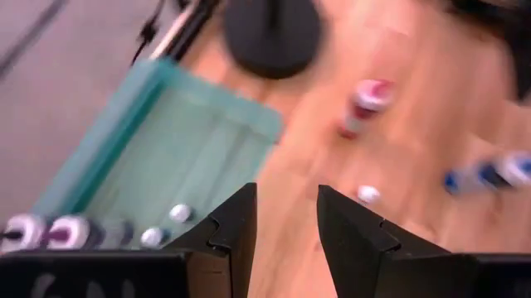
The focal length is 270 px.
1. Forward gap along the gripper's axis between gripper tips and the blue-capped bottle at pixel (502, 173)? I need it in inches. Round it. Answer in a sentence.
The forward offset of the blue-capped bottle at pixel (502, 173) from the gripper's fingertips along the approach axis is 6 inches.
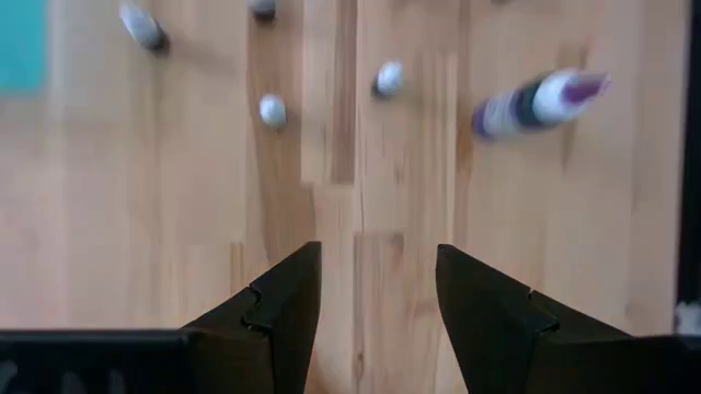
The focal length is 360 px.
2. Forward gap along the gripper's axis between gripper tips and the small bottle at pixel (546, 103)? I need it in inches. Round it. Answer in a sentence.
The forward offset of the small bottle at pixel (546, 103) from the gripper's fingertips along the approach axis is 5 inches.
